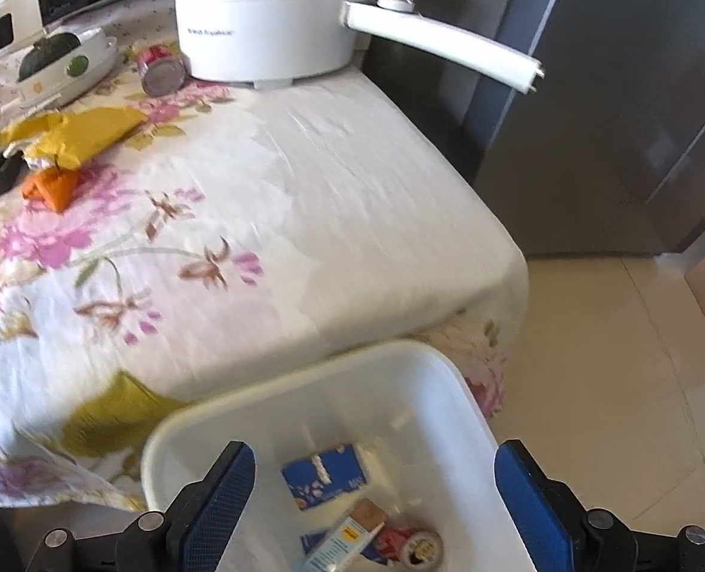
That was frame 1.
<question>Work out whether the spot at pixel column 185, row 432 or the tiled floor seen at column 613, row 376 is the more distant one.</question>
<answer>the tiled floor seen at column 613, row 376</answer>
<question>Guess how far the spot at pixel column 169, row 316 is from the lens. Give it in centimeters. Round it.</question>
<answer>19 centimeters</answer>
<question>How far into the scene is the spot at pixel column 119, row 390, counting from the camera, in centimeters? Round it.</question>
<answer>16 centimeters</answer>
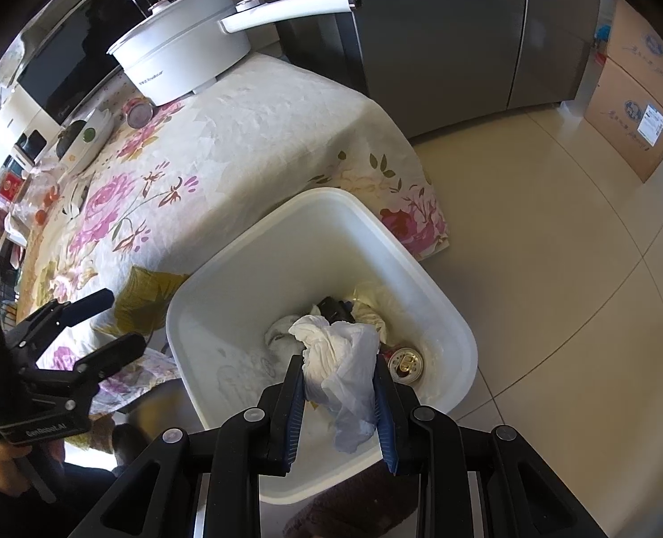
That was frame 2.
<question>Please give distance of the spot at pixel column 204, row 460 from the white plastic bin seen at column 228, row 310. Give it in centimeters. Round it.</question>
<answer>26 centimeters</answer>
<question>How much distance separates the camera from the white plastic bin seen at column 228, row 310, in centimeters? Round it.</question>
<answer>30 centimeters</answer>
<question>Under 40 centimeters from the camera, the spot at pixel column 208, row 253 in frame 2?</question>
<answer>yes</answer>
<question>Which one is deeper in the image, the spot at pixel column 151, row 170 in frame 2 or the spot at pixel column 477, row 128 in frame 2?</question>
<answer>the spot at pixel column 477, row 128 in frame 2</answer>
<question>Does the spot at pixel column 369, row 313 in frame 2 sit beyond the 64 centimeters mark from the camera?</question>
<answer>no</answer>
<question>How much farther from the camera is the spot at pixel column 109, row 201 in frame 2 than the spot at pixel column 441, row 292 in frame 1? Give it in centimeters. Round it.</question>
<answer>6 centimeters</answer>
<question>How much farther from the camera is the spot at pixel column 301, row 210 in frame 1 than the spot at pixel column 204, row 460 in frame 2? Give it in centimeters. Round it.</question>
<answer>19 centimeters</answer>
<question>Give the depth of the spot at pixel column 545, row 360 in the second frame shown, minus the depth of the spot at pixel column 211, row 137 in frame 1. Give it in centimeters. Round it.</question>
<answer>6 centimeters</answer>
